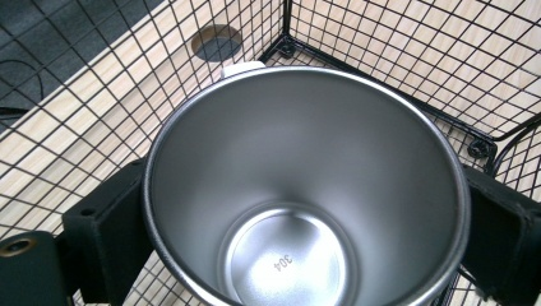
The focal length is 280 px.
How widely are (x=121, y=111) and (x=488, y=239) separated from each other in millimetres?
256

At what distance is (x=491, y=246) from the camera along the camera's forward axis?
66mm

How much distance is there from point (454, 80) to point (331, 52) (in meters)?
0.115

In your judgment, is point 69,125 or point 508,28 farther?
point 508,28

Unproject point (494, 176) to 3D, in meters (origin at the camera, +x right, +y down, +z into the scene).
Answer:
(0.166, 0.017, 0.204)

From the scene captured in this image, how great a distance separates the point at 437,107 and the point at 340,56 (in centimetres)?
9.7

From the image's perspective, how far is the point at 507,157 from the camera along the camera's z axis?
0.222 meters

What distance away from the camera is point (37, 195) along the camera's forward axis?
0.675 feet

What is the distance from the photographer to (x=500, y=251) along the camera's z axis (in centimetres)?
6.3

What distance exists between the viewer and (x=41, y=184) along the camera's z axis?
8.25 inches

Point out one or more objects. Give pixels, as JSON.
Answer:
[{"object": "steel cup", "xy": [306, 185]}, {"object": "wire basket", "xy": [394, 70]}]

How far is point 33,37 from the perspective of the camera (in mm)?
1110

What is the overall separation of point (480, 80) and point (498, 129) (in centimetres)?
6.1

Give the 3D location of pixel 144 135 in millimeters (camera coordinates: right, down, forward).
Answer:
(-104, -14, 228)

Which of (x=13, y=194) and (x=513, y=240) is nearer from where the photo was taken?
(x=513, y=240)

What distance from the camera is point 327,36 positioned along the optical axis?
275mm

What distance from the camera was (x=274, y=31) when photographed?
27.9 centimetres

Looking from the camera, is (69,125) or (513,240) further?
(69,125)
